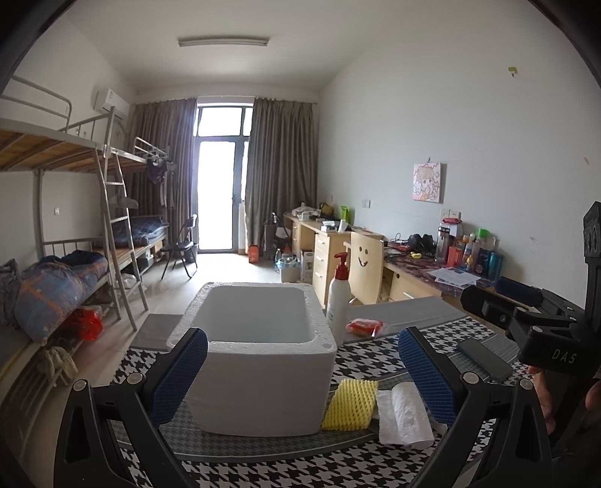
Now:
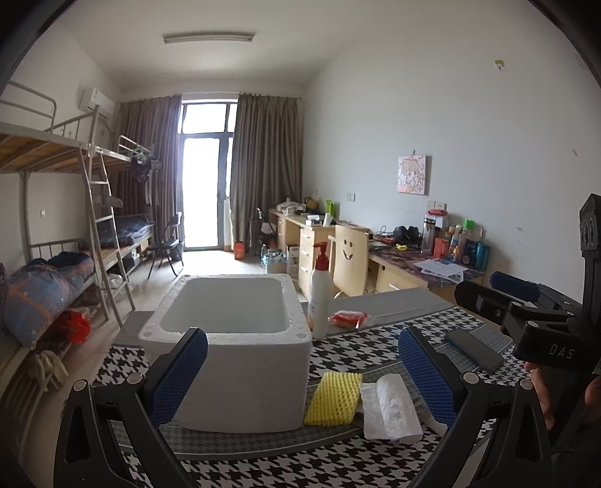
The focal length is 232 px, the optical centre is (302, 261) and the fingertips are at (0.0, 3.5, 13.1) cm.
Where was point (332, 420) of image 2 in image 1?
[348, 425]
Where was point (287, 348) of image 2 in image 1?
[312, 358]
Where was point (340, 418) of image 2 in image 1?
[356, 424]
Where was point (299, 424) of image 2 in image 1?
[317, 429]
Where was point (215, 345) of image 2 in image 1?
[243, 354]
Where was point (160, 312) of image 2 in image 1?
[187, 320]
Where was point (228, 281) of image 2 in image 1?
[253, 290]
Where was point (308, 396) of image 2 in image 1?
[327, 402]
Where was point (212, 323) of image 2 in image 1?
[240, 332]
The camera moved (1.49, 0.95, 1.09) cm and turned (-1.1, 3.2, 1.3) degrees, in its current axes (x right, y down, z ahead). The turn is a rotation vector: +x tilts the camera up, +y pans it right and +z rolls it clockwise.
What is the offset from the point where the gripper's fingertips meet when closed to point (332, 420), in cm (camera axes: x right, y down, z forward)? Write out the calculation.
Match in image 1: (348, 425)
Lens distortion: too large to triangulate
Estimated depth: about 24.0 cm
Right of the camera: about 3.8 cm
Down from the camera: about 19.9 cm
Offset = (right, down, depth) - fingertips = (3.8, 19.9, 24.0) - (0.0, 3.5, 13.1) = (3.8, 16.4, 10.9) cm
Between the fingers? no
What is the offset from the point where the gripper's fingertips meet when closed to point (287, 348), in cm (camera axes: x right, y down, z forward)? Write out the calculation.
Match in image 1: (312, 358)
Lens distortion: too large to triangulate
Estimated depth: about 19.8 cm
Right of the camera: about -1.3 cm
Down from the camera: about 7.9 cm
Offset = (right, down, depth) - fingertips = (-1.3, 7.9, 19.8) - (0.0, 3.5, 13.1) = (-1.3, 4.4, 6.7) cm
Between the fingers? no
